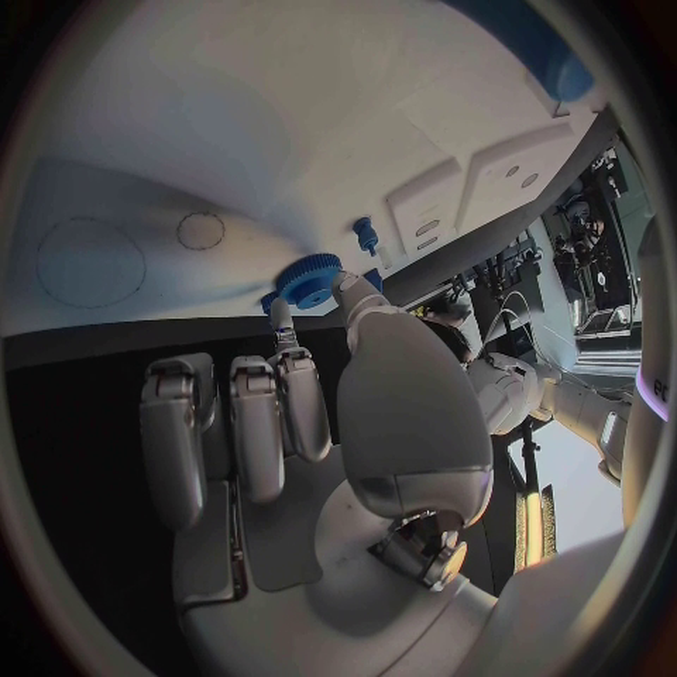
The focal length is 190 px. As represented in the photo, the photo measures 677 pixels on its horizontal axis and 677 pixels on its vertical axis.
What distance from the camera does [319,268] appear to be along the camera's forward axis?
0.468ft

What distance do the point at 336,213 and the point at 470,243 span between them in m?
0.289

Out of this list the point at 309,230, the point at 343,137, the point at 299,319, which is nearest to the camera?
the point at 343,137

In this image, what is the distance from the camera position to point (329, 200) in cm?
9.5

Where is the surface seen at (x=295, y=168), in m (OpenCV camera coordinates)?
(-0.016, -0.056, 0.066)

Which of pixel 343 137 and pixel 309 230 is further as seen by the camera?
pixel 309 230

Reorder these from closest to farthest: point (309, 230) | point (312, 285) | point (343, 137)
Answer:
point (343, 137)
point (309, 230)
point (312, 285)

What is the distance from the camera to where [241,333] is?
258 millimetres

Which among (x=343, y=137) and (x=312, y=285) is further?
(x=312, y=285)

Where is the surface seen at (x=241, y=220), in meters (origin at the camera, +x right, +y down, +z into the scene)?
(-0.046, -0.047, 0.082)

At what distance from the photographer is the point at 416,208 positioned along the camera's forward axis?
0.114m

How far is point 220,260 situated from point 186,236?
28 millimetres

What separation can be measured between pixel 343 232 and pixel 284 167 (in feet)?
0.235

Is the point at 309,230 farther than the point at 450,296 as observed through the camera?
No

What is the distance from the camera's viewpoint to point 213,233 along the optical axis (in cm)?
7.9

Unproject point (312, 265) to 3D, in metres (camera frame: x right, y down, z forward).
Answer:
(-0.016, -0.044, 0.141)

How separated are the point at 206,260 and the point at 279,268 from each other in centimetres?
5.7

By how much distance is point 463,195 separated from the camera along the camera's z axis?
0.119 m

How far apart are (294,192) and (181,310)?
0.115 metres

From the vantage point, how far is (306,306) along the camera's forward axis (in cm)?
17.4

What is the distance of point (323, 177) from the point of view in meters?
0.077

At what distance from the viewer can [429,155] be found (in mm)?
80

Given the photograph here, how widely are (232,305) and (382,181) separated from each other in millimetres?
143
